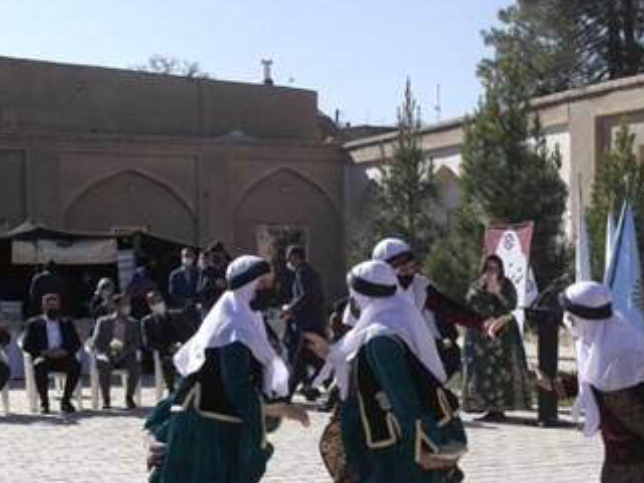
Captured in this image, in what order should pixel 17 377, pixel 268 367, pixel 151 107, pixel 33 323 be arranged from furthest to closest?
1. pixel 151 107
2. pixel 17 377
3. pixel 33 323
4. pixel 268 367

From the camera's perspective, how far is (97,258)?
23.5 m

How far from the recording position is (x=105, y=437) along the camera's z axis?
521 inches

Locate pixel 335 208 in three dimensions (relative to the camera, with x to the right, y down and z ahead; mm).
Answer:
(306, -770, 32987)

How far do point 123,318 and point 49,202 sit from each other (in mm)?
14143

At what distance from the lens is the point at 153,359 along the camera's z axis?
17.8 metres

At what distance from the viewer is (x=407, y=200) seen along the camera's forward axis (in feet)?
89.1

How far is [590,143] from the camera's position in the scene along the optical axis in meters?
24.2

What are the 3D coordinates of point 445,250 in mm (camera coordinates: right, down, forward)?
(1821, 133, 20861)

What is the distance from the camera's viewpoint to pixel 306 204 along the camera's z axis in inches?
1289

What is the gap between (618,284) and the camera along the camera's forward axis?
12.7 metres

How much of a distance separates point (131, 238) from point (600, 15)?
16.6 metres

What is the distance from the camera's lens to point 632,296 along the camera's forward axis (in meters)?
12.6

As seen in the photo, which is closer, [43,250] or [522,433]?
[522,433]

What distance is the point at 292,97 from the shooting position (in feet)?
119

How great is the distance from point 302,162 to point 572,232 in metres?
10.9

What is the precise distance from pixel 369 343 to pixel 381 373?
169mm

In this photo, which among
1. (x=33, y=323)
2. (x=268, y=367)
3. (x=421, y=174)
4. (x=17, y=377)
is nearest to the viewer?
(x=268, y=367)

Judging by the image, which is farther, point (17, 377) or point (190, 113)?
point (190, 113)

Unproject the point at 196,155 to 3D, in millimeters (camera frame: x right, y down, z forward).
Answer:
(-2764, -1883, 31467)

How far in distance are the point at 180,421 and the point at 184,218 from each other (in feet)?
83.1

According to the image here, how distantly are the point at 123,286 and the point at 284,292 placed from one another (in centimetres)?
580

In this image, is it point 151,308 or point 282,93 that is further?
point 282,93
